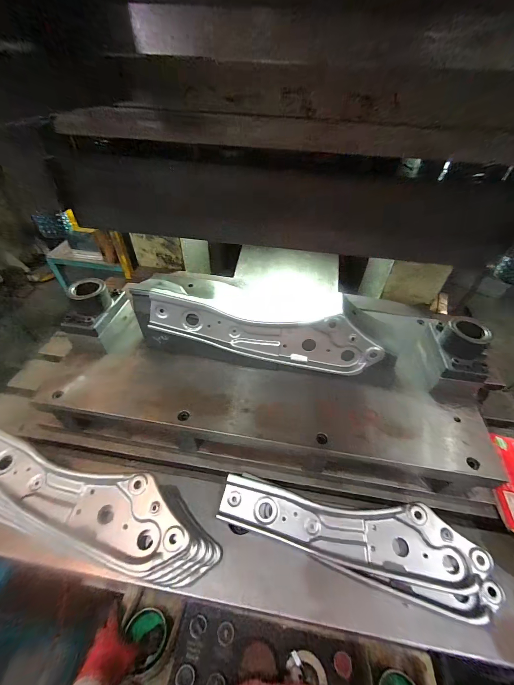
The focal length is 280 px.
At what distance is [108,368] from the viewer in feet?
1.925

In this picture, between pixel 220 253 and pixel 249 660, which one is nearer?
pixel 249 660

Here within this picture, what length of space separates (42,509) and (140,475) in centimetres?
15.7

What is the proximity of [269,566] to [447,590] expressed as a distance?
0.278m

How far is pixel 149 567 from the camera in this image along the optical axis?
385mm

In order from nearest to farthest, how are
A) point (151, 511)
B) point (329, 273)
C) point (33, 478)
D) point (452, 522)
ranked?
point (151, 511) → point (33, 478) → point (452, 522) → point (329, 273)

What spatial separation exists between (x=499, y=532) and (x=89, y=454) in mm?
828

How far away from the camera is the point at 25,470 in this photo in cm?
48.3

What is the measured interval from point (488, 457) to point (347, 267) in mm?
902

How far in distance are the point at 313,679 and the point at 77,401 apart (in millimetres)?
614

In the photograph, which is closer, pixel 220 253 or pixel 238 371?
pixel 238 371

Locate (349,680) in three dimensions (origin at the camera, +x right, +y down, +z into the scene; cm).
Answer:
(14.9, 54.8, 45.5)

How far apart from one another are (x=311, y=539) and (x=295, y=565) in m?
0.046

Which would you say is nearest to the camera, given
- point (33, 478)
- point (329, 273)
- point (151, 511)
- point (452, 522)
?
point (151, 511)

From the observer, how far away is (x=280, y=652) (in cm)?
46.8

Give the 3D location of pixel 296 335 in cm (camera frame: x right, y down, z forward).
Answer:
(7.4, -1.3, 52.8)

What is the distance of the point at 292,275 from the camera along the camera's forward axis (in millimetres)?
1236

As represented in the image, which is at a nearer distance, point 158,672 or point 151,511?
point 151,511

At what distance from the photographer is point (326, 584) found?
0.451 m

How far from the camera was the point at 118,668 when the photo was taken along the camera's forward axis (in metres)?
0.413

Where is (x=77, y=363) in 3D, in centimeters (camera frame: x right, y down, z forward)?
(-37.3, 4.4, 58.4)

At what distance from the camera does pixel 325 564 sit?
0.461m

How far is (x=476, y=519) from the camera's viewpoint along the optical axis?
0.542m
